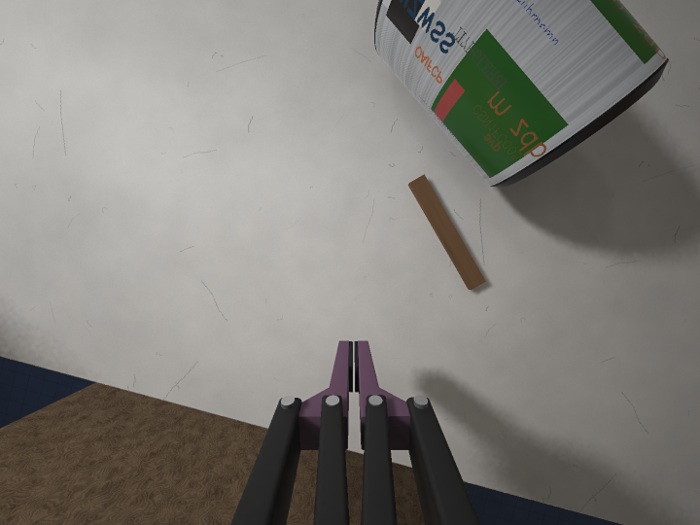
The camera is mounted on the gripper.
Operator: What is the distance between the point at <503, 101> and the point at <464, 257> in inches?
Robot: 3.4
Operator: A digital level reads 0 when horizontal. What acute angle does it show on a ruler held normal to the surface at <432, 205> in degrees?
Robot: 90
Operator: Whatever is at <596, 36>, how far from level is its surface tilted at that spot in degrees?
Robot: 6
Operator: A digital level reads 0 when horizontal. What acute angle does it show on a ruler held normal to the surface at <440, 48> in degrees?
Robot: 30
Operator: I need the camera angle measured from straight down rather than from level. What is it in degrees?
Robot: 1
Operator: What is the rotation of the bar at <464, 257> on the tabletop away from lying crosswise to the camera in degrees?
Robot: 60
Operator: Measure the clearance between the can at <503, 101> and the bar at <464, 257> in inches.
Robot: 0.9
